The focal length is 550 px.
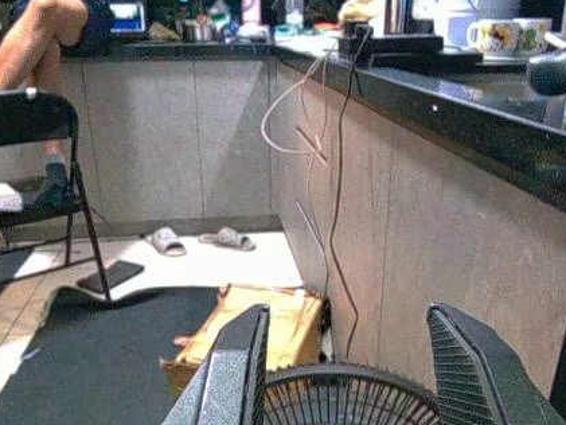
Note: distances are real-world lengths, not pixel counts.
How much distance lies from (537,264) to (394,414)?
0.638ft

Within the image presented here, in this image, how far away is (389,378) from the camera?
510mm

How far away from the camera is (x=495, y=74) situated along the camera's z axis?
1024 millimetres

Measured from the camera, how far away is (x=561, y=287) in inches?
18.07

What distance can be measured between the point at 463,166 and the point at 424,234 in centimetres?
14.7

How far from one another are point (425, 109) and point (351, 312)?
57.2 centimetres

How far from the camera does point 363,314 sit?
3.509ft

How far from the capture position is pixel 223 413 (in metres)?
0.075

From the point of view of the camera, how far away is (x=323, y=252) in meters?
1.429

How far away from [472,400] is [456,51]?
3.561ft

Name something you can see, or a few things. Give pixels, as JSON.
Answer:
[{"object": "folding chair", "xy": [4, 162]}]

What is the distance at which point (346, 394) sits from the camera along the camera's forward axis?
0.513m

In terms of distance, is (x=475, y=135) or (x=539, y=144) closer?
(x=539, y=144)

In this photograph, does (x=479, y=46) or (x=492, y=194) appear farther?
(x=479, y=46)

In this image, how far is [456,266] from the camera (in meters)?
0.659

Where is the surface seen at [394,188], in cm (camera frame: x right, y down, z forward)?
(18.2, -3.8, 88.8)

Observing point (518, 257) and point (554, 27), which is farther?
point (554, 27)

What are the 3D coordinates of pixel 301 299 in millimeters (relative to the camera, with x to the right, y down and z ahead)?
(48, 216, 1348)
